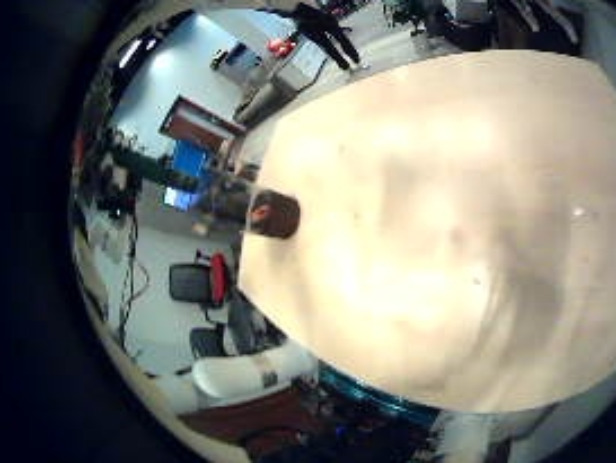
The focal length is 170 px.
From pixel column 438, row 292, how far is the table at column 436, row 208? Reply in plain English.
roughly 130 mm

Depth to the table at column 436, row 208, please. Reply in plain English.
Close to 206 mm.

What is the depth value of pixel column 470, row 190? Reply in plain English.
Close to 164 mm.

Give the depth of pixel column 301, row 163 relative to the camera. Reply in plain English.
Its depth is about 502 mm.

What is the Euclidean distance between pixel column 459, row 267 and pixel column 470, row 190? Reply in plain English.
They're about 118 mm apart.

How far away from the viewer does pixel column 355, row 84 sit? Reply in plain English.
The camera is 385 mm from pixel column 355, row 84.

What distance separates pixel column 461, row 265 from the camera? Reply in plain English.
That's 173 mm.

